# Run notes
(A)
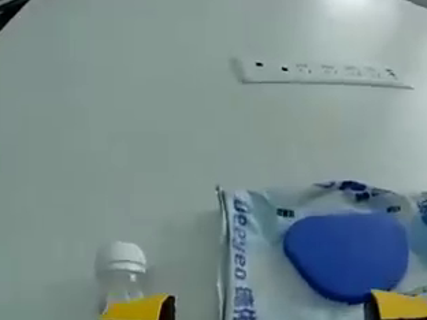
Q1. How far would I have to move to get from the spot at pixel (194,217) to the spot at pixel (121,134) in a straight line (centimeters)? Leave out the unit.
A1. 11.2

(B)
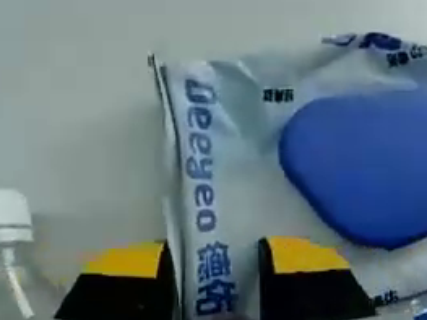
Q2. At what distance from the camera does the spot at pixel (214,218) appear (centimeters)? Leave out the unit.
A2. 12.7

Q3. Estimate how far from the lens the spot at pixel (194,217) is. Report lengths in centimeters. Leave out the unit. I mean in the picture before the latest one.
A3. 21.9

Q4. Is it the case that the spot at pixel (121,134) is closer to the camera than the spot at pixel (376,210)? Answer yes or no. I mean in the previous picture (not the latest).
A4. no

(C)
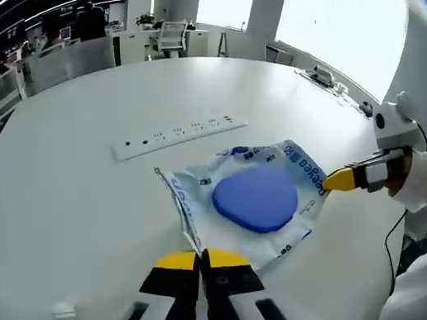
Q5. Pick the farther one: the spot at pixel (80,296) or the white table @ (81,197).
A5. white table @ (81,197)

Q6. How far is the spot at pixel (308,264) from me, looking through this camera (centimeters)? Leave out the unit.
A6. 19.5

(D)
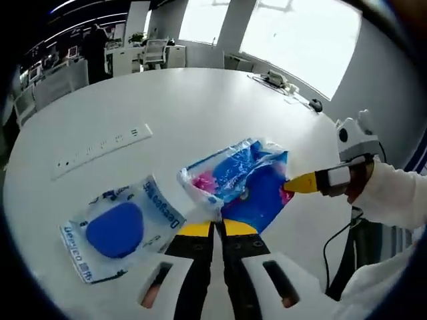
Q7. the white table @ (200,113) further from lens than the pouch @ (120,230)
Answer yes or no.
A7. yes

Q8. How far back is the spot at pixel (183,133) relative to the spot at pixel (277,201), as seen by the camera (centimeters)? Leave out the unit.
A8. 17.4

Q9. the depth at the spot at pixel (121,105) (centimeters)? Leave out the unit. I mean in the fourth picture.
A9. 35.7

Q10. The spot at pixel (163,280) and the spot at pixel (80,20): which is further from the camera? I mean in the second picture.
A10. spot at pixel (80,20)

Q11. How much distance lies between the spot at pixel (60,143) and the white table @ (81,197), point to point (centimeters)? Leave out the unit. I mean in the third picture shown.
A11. 17.3

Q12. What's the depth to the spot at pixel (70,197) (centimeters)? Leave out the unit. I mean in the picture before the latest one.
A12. 19.7

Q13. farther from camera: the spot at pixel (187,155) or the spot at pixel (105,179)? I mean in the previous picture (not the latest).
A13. spot at pixel (187,155)

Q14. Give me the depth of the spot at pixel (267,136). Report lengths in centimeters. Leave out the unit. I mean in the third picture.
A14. 38.5

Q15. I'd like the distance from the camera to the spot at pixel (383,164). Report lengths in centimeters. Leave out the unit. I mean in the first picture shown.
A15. 26.4

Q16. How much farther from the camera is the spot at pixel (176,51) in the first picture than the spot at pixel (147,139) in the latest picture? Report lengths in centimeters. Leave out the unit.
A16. 7.3

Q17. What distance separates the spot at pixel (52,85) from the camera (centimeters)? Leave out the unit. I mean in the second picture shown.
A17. 14.3

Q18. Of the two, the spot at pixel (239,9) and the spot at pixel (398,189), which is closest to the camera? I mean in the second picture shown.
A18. spot at pixel (398,189)

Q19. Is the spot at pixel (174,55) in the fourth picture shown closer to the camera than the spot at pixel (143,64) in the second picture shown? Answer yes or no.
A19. no

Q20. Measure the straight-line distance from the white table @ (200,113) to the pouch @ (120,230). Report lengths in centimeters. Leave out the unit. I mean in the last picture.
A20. 37.3

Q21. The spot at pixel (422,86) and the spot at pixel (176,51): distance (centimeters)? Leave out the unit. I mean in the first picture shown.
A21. 39.9

